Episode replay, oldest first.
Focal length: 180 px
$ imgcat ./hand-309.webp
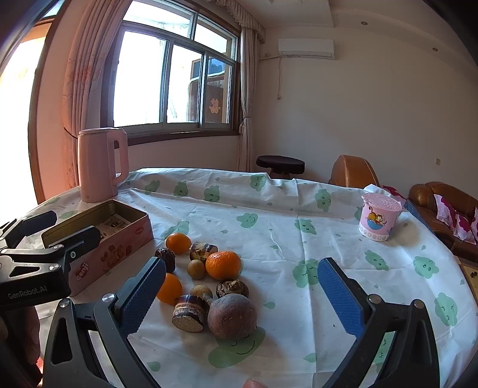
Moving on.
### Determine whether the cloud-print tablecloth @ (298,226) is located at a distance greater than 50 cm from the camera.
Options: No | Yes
No

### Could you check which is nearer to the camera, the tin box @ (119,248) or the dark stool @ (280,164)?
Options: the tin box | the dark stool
the tin box

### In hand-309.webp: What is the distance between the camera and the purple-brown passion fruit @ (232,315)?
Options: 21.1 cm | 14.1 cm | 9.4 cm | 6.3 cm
14.1 cm

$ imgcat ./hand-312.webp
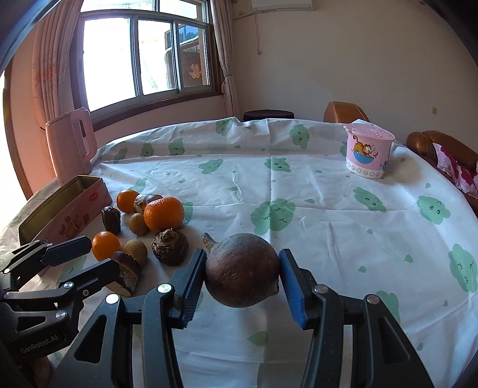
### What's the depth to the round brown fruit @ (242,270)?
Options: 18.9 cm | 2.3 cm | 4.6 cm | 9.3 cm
9.3 cm

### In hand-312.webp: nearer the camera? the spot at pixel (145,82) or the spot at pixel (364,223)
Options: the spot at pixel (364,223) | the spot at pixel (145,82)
the spot at pixel (364,223)

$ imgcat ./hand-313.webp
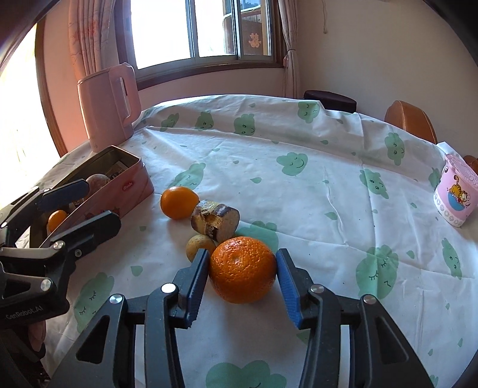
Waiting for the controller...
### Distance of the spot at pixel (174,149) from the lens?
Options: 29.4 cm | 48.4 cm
29.4 cm

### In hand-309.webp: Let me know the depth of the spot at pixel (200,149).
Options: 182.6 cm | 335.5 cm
182.6 cm

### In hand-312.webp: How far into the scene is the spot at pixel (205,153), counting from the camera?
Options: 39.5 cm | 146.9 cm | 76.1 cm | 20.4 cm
39.5 cm

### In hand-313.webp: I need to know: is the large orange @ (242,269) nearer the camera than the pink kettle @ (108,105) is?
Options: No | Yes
Yes

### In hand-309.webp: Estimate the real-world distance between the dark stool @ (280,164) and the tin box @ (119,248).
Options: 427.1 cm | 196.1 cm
196.1 cm

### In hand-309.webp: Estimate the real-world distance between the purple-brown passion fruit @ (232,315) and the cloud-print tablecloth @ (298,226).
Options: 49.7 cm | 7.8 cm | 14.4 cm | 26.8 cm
26.8 cm

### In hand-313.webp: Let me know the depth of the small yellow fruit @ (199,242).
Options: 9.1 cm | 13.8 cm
13.8 cm

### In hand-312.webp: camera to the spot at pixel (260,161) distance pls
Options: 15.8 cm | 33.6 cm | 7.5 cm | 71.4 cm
33.6 cm

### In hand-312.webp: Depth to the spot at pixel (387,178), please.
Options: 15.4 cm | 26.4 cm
26.4 cm

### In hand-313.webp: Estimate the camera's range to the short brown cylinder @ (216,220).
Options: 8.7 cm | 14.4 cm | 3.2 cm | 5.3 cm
14.4 cm

